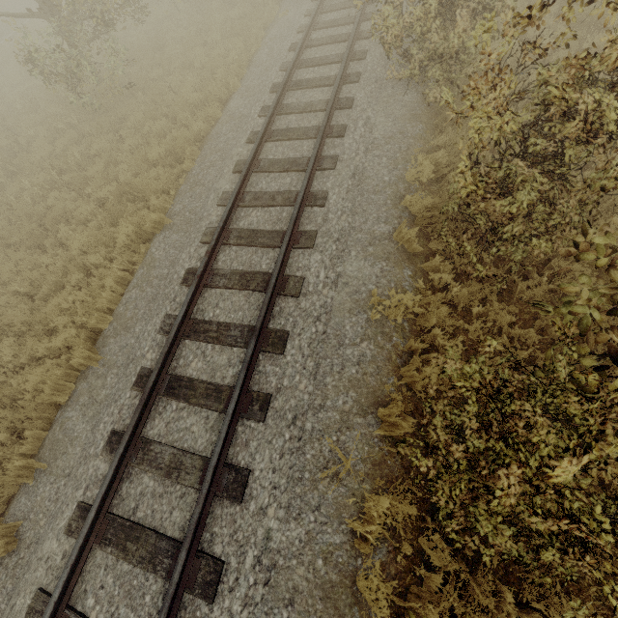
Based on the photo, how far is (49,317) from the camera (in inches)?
267

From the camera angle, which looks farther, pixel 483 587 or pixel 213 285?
pixel 213 285

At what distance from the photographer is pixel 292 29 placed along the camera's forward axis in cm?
1012

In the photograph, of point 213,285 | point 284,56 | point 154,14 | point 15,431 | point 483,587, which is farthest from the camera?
point 154,14

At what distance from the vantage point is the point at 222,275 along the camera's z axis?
590 cm

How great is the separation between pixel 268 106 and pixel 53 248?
23.6 ft

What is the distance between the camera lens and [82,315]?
6617 millimetres

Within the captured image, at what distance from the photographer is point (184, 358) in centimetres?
532

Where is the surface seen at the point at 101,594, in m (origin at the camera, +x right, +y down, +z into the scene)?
(-2.68, 3.69, 4.00)

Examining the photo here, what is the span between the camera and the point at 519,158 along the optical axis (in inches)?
128

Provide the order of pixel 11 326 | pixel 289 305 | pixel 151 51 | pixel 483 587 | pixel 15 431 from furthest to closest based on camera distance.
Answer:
pixel 151 51
pixel 11 326
pixel 15 431
pixel 289 305
pixel 483 587

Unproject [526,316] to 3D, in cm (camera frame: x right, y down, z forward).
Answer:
(350, 12, 496)

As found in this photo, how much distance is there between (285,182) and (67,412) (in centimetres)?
617

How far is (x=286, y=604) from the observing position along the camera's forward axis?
3.64 metres

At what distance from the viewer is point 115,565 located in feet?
13.5

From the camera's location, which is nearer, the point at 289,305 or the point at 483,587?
the point at 483,587

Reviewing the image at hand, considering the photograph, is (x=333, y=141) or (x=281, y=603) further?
(x=333, y=141)

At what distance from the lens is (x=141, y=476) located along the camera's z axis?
4570 mm

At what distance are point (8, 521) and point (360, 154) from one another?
30.1 feet

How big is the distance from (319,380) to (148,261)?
4.83 meters

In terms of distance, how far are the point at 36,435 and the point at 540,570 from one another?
7957 mm

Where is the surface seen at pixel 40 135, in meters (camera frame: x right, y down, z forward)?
(-9.83, -6.34, 11.30)

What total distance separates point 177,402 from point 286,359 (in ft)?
6.25
